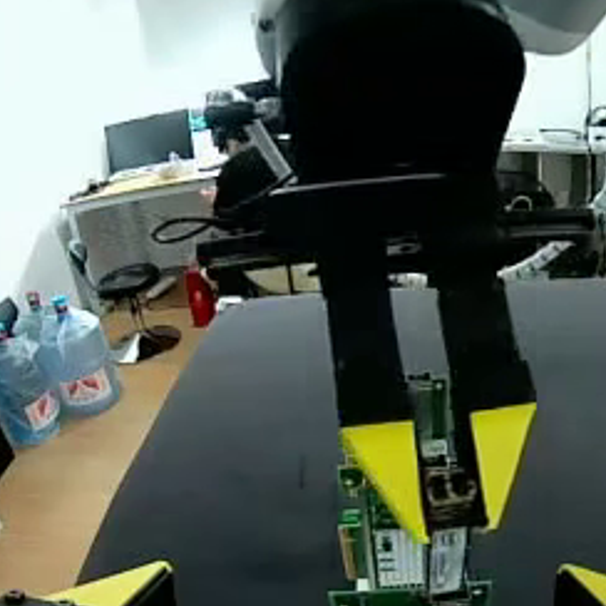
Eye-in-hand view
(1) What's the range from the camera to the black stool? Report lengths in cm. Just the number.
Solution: 215.9
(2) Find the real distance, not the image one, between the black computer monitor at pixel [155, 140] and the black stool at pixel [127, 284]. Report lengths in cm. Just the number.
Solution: 126.7
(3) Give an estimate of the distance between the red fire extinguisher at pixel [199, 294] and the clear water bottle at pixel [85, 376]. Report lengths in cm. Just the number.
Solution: 78.3
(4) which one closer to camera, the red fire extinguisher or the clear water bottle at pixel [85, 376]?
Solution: clear water bottle
